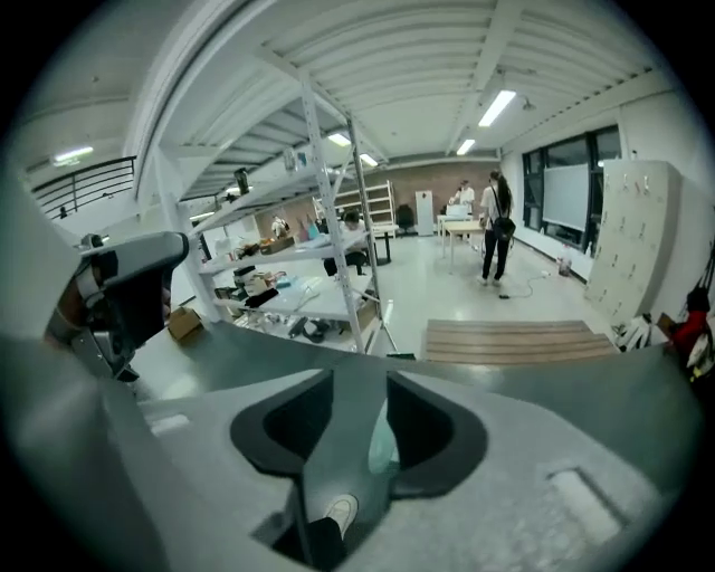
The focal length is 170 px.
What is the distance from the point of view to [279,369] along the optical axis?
42.31 inches

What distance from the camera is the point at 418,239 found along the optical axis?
17.010 feet

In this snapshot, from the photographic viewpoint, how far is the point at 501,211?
156.6 centimetres

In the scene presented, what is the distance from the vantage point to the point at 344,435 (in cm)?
65.1

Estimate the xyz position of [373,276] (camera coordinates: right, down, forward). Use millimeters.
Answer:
(135, -100, 1483)

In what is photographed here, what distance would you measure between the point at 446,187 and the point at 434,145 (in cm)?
135.4

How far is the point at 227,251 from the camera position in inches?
63.08

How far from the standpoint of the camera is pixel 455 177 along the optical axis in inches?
170.15

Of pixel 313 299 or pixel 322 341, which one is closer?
pixel 313 299

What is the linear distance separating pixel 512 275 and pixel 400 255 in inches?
95.03

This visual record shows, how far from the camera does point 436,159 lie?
4198mm

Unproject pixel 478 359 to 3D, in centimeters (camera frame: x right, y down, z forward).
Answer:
(90.1, 53.6, 105.5)

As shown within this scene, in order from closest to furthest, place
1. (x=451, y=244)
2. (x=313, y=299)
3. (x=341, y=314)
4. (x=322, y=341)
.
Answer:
(x=341, y=314)
(x=313, y=299)
(x=322, y=341)
(x=451, y=244)

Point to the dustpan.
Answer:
(382, 436)

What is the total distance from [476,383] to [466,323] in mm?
822

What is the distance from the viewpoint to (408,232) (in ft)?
19.390

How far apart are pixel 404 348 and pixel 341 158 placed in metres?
5.321

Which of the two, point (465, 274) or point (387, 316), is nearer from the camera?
point (387, 316)
